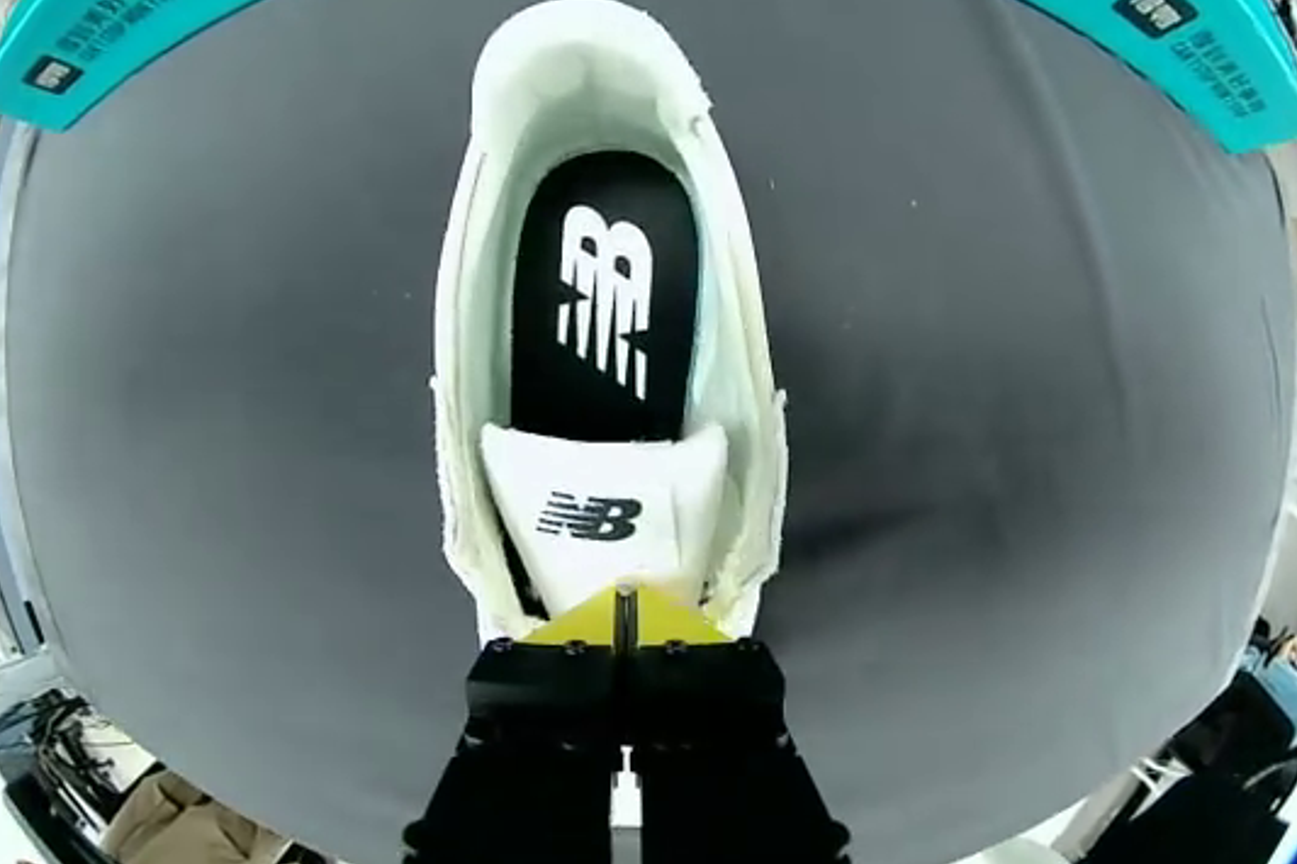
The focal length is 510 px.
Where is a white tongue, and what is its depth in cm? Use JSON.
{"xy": [599, 514], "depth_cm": 10.8}
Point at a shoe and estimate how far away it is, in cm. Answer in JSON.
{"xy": [609, 410], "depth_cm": 16.1}
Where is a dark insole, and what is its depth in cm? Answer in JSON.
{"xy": [604, 300], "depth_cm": 15.6}
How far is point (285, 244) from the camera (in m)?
0.198
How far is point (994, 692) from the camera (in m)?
0.214
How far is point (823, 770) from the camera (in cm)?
21.9
